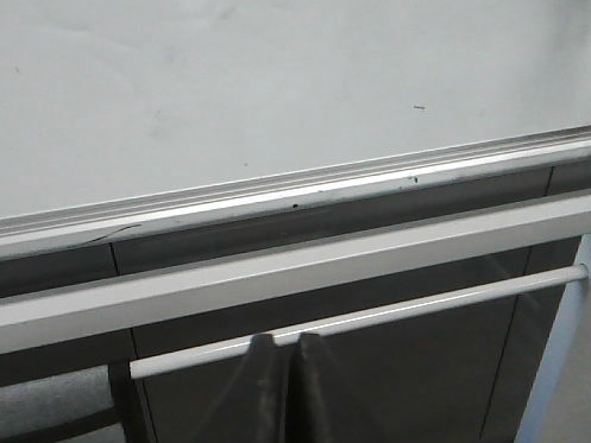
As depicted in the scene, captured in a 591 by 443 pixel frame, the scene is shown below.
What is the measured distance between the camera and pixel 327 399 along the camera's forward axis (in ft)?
0.288

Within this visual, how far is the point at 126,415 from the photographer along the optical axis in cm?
33.3

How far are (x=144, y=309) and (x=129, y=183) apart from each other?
7.0cm

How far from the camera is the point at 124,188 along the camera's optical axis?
258 mm

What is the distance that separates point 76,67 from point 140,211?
2.79 inches

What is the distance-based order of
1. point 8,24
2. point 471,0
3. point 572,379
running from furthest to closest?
point 572,379 > point 471,0 > point 8,24

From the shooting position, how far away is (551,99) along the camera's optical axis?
0.972ft

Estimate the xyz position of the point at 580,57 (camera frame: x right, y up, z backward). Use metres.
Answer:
(0.138, 0.079, -0.287)

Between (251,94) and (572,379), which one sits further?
(572,379)

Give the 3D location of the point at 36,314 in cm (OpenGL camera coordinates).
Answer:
(-12.2, -4.4, -27.7)

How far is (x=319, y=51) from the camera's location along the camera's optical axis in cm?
24.6

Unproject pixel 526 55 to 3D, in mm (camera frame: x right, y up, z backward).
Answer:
(108, 78, -277)

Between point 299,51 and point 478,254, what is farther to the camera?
point 478,254

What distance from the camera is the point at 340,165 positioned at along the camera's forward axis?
0.283 metres

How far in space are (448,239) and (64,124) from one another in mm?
207

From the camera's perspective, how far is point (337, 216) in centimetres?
30.6

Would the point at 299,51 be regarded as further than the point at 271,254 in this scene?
No

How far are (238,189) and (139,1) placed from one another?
0.094 m

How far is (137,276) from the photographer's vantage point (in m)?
0.295

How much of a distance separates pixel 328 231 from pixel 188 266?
0.077 m

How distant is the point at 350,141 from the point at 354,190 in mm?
25

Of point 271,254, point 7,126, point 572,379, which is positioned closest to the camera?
point 7,126

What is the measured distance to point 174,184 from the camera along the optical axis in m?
0.264
